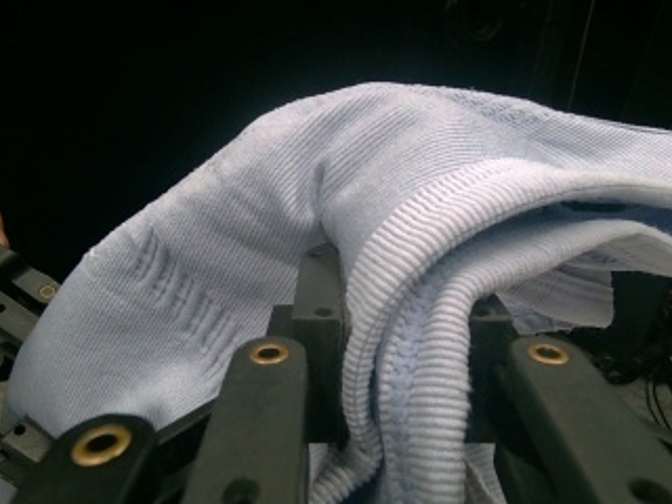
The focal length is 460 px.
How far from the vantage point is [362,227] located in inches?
3.55

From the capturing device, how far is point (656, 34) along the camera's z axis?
992mm

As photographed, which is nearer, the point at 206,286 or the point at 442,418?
the point at 442,418

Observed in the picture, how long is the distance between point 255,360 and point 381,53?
46.46 inches

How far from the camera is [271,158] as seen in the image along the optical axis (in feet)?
0.38

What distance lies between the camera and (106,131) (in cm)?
88.3

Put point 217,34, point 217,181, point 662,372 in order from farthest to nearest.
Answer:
point 662,372, point 217,34, point 217,181

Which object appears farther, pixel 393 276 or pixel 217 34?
pixel 217 34

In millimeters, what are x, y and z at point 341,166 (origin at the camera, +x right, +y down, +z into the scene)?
(1, -19, 104)

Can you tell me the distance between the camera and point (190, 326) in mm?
135

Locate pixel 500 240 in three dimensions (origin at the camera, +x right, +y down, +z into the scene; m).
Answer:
(0.031, -0.002, 0.085)

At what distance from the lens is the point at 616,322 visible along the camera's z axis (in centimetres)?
135.9

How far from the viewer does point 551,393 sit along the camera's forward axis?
5.9 cm

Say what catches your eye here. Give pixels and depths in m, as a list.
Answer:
- ribbed hem (410, 347): 0.077 m

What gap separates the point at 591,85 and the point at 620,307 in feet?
2.17

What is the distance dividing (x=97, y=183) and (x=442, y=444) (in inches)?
38.81

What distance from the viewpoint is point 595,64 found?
106.7 centimetres
